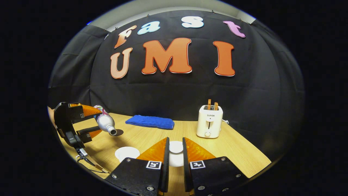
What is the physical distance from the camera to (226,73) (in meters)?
0.48

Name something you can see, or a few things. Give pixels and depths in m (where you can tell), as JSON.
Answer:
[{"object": "white lid", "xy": [176, 147]}, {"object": "bottle", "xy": [104, 121]}, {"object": "folded blue cloth", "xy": [150, 121], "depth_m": 0.622}, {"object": "open white teacup", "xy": [126, 153]}, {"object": "white toaster", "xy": [209, 121], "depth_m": 0.368}, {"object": "wooden table", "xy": [244, 155]}]

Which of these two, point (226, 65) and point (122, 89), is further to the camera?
point (122, 89)

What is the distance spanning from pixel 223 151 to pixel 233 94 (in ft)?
1.44

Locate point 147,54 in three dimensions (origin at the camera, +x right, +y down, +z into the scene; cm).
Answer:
(-22.0, -41.5, 58.0)

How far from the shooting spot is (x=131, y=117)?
0.73m

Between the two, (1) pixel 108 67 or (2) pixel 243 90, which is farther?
(1) pixel 108 67

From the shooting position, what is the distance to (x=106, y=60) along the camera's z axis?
66.8cm

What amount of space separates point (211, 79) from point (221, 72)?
0.10m

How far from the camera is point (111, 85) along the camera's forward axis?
723 millimetres

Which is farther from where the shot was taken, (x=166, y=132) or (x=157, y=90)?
(x=157, y=90)

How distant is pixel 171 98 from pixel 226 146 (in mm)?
508

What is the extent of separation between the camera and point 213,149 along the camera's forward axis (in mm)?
296

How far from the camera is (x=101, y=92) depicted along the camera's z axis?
760 millimetres

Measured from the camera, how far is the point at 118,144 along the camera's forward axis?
0.31 metres

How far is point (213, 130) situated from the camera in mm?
373

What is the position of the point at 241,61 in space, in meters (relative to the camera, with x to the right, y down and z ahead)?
(0.468, -0.307, 0.418)

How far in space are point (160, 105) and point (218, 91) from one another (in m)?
0.45
